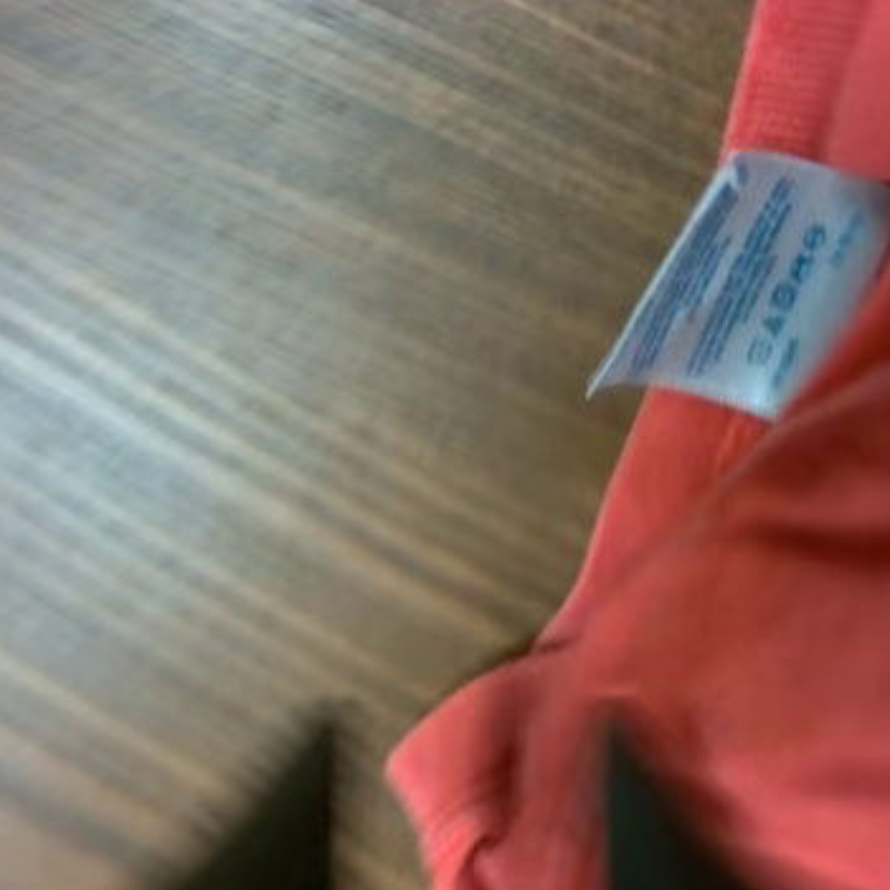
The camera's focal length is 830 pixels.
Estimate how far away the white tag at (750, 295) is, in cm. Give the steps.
Real size ≈ 2.5 cm
Endpoints: (672, 248), (830, 343)
Apparent size = √((830 - 672)² + (343 - 248)²) = 184 px
Distance from the camera = focal length × real size / apparent size = 830 × 2.5 / 184 = 11.3 cm
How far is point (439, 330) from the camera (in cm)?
12.7
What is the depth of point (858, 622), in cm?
11.7
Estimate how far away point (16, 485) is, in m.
0.15
